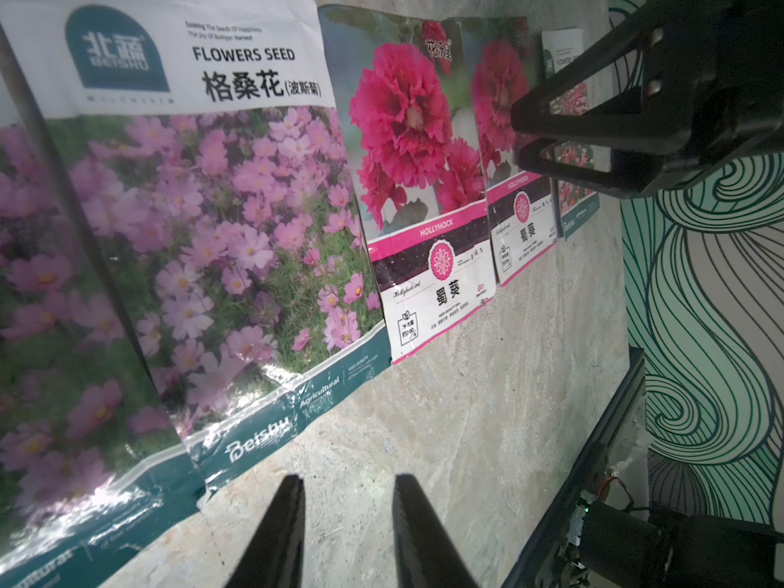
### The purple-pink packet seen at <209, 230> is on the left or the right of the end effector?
Left

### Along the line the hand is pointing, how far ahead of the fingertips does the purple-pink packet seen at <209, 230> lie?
61 mm

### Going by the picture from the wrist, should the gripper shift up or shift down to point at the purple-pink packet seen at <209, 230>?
Up

